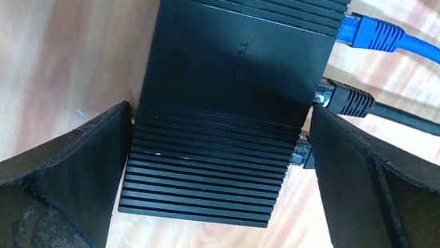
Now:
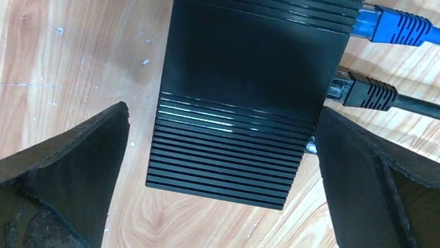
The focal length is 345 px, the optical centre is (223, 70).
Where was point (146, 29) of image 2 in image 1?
hidden
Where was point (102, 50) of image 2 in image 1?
hidden
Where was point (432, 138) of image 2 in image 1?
hidden
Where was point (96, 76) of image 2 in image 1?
hidden
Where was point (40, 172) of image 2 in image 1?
on the gripper
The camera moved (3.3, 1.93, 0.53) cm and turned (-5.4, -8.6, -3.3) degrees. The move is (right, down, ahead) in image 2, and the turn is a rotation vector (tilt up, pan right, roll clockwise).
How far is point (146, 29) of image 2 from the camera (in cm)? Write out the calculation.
Same point in image 1: hidden, so can't triangulate
Depth ≈ 15.3 cm
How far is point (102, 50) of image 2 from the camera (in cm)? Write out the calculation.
Same point in image 1: hidden, so can't triangulate
Depth ≈ 15.8 cm
